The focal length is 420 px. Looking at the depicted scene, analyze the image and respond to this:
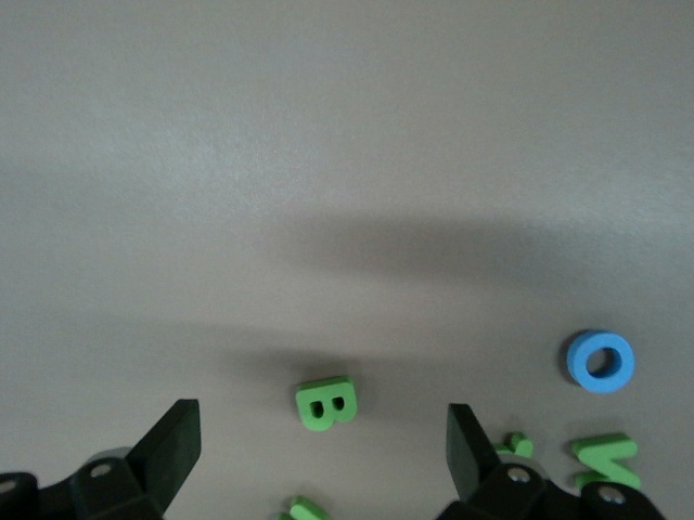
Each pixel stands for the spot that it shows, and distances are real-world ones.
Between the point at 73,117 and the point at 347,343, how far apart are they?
184 millimetres

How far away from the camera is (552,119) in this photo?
0.696ft

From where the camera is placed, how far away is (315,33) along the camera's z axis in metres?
0.207

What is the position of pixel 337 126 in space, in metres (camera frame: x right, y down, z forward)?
(-0.006, -0.070, 0.213)

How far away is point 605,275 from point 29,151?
0.308m

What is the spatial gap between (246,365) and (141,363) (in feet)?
0.191

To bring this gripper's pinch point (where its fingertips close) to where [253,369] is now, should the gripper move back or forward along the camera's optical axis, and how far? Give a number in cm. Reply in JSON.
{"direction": "forward", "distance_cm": 6.6}

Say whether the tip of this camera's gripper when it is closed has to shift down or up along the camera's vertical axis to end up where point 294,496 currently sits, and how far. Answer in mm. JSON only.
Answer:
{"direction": "down", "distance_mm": 72}

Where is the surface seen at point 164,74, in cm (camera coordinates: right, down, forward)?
(-9.4, -9.6, 20.9)

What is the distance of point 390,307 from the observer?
0.225 meters

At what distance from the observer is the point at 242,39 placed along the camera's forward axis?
0.680ft

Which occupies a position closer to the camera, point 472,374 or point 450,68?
point 450,68

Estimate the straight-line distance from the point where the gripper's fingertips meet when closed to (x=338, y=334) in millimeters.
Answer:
68

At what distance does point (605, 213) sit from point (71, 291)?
0.287 meters

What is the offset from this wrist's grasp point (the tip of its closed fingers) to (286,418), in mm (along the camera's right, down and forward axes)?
(-25, 24, 70)

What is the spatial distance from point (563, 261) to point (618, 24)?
0.393 feet

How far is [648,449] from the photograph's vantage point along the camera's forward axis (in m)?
0.236

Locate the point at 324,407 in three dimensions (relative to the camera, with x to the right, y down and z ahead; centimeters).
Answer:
(-1.4, 7.7, 22.6)

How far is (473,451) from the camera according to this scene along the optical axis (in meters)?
0.118

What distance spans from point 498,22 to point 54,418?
1.042ft

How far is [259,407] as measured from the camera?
0.766ft

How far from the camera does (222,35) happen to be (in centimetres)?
20.7

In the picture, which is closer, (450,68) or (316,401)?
(450,68)

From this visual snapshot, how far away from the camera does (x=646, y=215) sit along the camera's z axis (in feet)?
0.716
